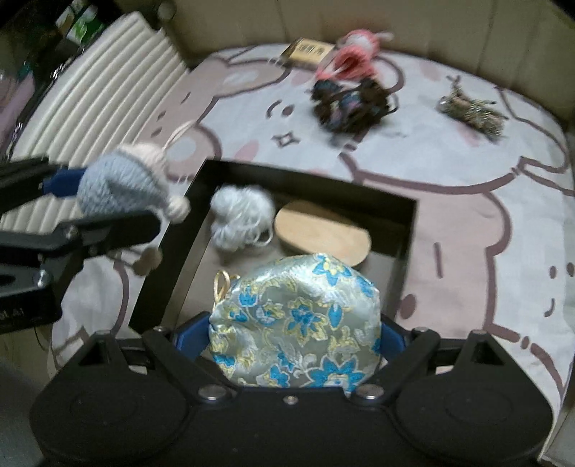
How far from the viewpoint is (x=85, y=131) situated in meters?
0.306

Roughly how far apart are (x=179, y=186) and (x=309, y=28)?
1.129 feet

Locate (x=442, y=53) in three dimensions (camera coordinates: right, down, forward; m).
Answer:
(0.234, -0.313, 0.287)

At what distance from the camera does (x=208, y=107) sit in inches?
14.42

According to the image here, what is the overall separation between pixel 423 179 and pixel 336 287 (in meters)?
0.221

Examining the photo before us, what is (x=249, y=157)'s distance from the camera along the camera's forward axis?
1.039 feet

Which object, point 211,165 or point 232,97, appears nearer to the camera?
point 211,165

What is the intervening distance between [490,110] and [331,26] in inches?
10.96

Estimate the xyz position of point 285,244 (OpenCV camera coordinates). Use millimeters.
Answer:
(-9, -6, 260)

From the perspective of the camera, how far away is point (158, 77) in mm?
361

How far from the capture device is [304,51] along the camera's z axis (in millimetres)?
336

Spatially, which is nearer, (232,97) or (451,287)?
(451,287)

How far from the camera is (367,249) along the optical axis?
0.236 meters

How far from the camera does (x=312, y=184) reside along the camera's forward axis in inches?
9.43

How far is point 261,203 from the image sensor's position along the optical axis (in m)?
0.256

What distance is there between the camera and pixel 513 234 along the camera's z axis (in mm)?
226

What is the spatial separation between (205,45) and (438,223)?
558mm

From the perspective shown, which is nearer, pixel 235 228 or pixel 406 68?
pixel 235 228

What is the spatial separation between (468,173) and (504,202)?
5.6 centimetres

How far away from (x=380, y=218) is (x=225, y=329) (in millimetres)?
191

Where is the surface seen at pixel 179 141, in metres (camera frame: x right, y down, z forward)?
(-0.170, -0.162, 0.347)
